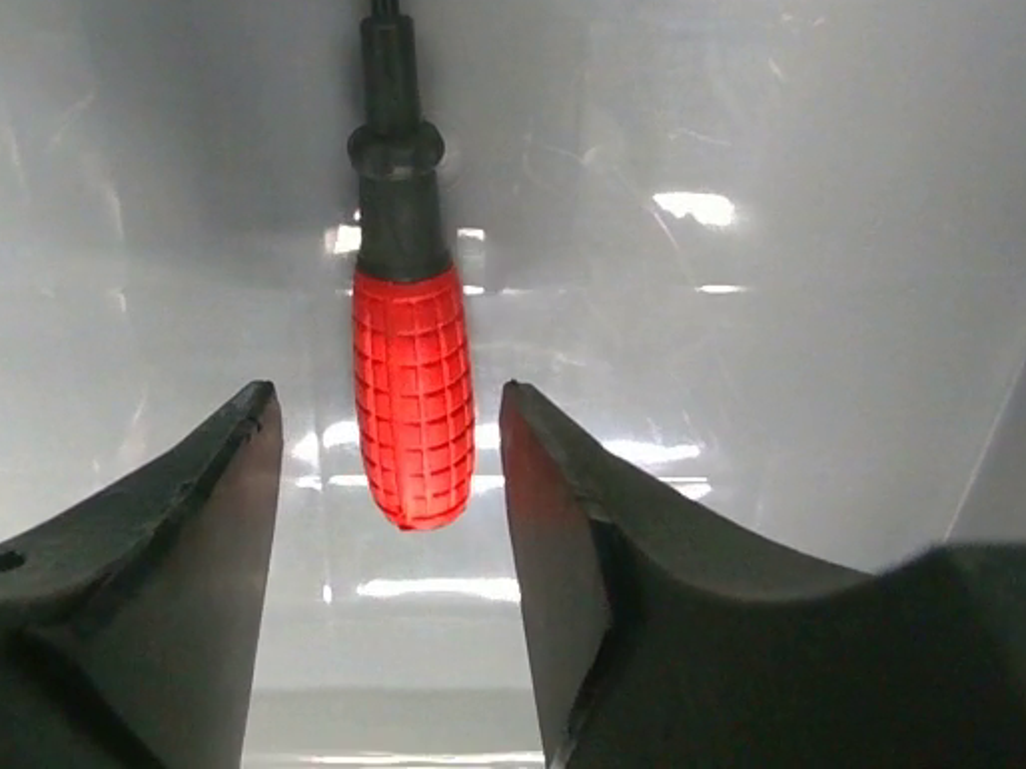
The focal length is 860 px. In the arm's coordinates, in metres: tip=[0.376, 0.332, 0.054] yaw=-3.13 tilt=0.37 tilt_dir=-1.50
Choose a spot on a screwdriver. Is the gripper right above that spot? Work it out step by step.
Screwdriver: at (412, 390)
Going straight down, the gripper lands at: (395, 368)
Error right in the picture ≈ 0.003 m
Error up in the picture ≈ -0.004 m
Picture right, in the arm's axes = (cos(yaw), sin(yaw)) = (cos(-3.13), sin(-3.13)) = (-1.000, -0.012)
Picture up, in the arm's axes = (-sin(yaw), cos(yaw)) = (0.012, -1.000)
Move = error right × picture right + error up × picture up = 0.003 × (-1.000, -0.012) + (-0.004) × (0.012, -1.000) = (-0.003, 0.004) m
Target = tip + move = (0.376, 0.332) + (-0.003, 0.004) = (0.373, 0.336) m
Length of the move = √((-0.003)² + 0.004²) = 0.005 m
Lined up (within 0.02 m)? 0.005 < 0.02, so yes
